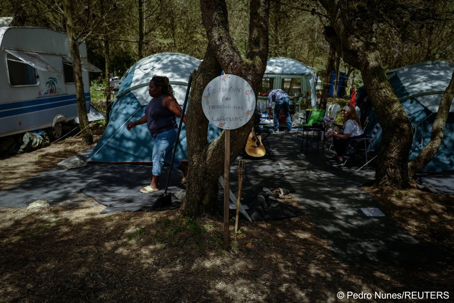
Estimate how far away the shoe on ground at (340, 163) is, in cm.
739.8
